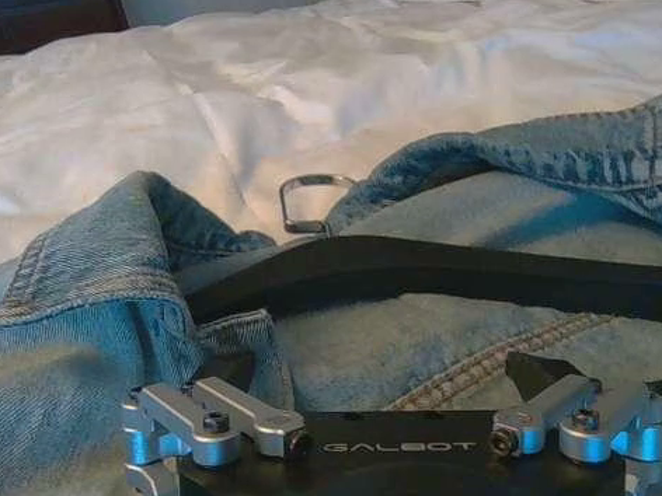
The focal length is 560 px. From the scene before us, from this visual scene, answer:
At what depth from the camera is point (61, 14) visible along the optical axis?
8.049ft

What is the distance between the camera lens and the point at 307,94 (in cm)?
55.3

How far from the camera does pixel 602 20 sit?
2.023 feet

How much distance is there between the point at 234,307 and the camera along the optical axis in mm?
256

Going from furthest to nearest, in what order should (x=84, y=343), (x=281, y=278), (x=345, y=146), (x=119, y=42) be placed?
(x=119, y=42)
(x=345, y=146)
(x=281, y=278)
(x=84, y=343)

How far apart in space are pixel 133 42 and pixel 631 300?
107.3 cm

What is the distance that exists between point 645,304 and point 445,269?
88mm

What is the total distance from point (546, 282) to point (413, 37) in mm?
657

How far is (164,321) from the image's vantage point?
20.6 cm

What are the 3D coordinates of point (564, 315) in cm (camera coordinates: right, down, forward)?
(10.4, 3.0, 24.2)

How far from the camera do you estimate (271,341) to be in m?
0.23

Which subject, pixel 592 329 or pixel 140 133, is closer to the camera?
pixel 592 329

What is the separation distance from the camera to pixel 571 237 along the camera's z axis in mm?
284

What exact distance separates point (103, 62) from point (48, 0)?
6.185ft

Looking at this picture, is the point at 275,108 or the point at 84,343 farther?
the point at 275,108

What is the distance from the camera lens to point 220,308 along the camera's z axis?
25.4cm

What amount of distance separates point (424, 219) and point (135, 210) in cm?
14.8

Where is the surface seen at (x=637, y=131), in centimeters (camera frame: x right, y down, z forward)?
(16.5, -6.3, 28.9)

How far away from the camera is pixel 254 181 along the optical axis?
1.460 feet

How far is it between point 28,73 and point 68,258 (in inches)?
35.59

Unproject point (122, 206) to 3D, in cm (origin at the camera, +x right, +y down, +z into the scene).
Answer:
(-9.3, -1.9, 24.9)

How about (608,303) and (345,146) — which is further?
(345,146)

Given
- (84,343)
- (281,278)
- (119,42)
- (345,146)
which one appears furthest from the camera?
(119,42)
